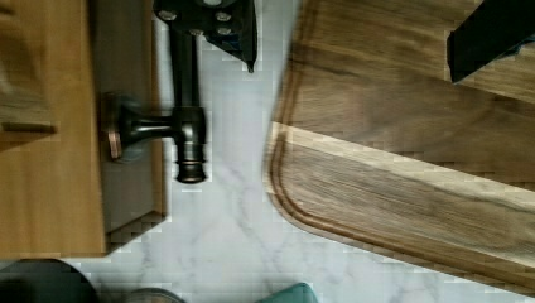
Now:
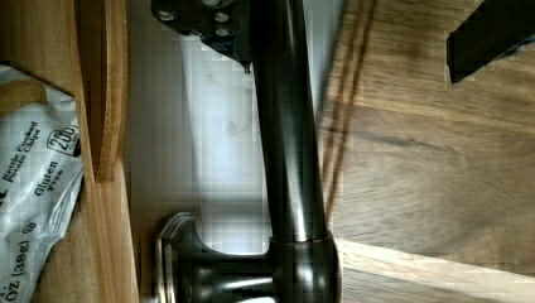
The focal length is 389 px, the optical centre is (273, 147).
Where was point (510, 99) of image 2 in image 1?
[405, 47]
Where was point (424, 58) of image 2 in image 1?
[353, 20]
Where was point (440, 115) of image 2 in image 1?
[361, 55]
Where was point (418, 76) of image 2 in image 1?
[347, 30]
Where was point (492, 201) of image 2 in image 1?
[390, 109]
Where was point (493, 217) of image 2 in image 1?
[390, 120]
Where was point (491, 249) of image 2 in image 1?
[388, 140]
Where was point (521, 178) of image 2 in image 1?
[409, 96]
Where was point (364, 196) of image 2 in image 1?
[311, 103]
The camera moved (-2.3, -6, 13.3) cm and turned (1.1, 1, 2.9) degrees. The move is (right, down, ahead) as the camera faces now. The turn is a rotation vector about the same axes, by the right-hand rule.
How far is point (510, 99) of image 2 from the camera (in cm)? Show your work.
Same point in image 1: (405, 47)
Lens distortion: small
With the camera's turn undone = (405, 47) rotated by (-1.1, -1, -2.9) degrees = (392, 49)
Disparity in x = 392 - 510 = -118 px
Pixels from centre = 392 - 273 = 119 px
Depth = (focal length × move right - pixels from centre × move ahead) / disparity = (389 × (-2.3) - 119 × 13.3) / (-118) = (-894.7 - 1582.7) / (-118) = -2477.4 / (-118) = 21.0 cm
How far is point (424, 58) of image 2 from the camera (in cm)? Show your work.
Same point in image 1: (353, 20)
Lens distortion: small
With the camera's turn undone = (353, 20) rotated by (-1.1, -1, -2.9) degrees = (339, 25)
Disparity in x = 339 - 424 = -85 px
Pixels from centre = 339 - 273 = 66 px
Depth = (focal length × move right - pixels from centre × move ahead) / disparity = (389 × (-2.3) - 66 × 13.3) / (-85) = (-894.7 - 877.8) / (-85) = -1772.5 / (-85) = 20.9 cm
